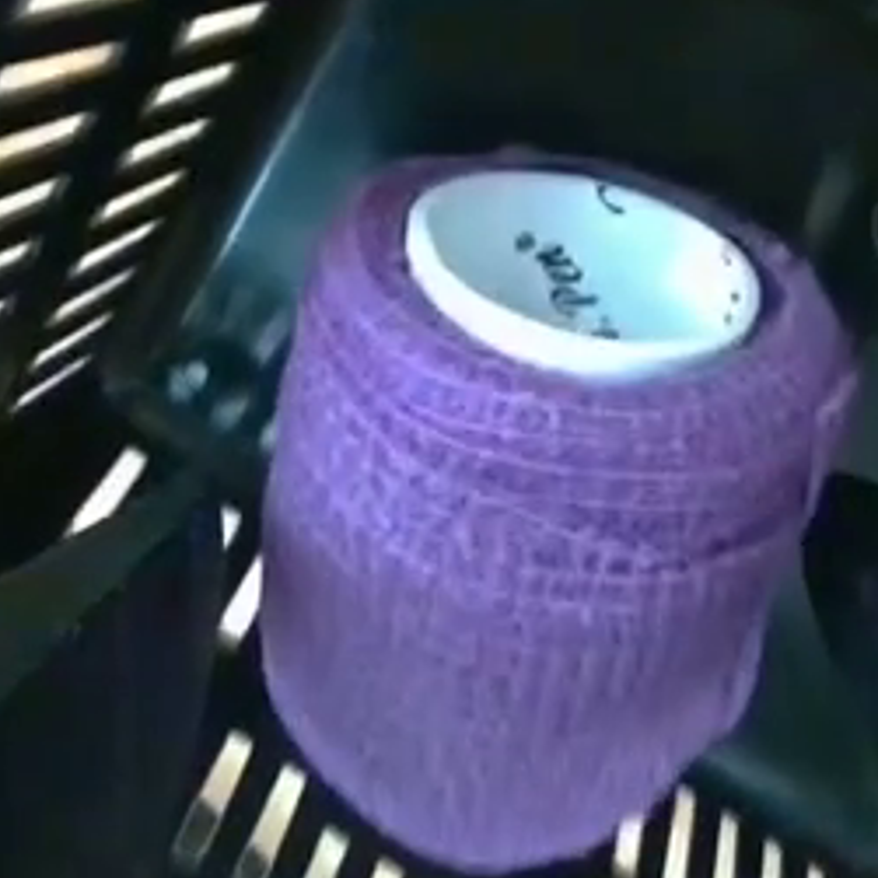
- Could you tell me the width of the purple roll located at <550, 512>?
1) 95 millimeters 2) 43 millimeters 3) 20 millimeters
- 2
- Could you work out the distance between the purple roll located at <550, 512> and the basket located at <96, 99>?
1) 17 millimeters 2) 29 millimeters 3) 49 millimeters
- 3
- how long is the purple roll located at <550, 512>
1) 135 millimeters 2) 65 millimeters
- 2
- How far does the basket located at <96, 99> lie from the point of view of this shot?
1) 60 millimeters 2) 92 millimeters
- 2
